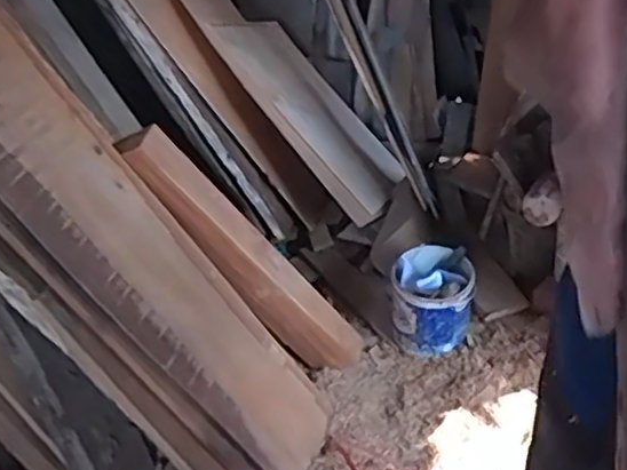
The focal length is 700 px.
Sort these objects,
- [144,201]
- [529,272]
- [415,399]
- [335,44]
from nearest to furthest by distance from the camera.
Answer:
[144,201]
[415,399]
[529,272]
[335,44]

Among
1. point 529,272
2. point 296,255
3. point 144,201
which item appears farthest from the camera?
point 296,255

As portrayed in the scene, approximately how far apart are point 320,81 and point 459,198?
2.167 ft

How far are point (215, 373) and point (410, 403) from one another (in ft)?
1.472

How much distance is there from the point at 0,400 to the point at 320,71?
1403 mm

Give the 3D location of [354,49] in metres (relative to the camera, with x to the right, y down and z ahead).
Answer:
(0.118, -0.531, 1.979)

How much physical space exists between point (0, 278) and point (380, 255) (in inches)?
36.32

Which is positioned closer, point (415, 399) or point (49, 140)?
point (49, 140)

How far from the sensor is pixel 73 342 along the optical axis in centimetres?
117.5

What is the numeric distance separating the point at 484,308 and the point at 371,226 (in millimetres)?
375

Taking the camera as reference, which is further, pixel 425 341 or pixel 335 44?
pixel 335 44

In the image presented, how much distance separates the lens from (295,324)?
154.8 cm

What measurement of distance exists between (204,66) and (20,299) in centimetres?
106.0

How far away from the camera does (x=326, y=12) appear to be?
235.4 centimetres

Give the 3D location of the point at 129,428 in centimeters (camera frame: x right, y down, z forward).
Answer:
(-34.3, 36.6, 144.5)

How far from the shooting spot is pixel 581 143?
0.563 feet

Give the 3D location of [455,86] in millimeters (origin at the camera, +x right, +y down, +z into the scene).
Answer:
(515, -538, 2464)

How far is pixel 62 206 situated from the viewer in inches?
45.55

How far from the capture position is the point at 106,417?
4.653ft

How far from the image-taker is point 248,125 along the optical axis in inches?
82.41

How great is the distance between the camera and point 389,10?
2.366 meters

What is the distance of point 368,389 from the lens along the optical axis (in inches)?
62.96
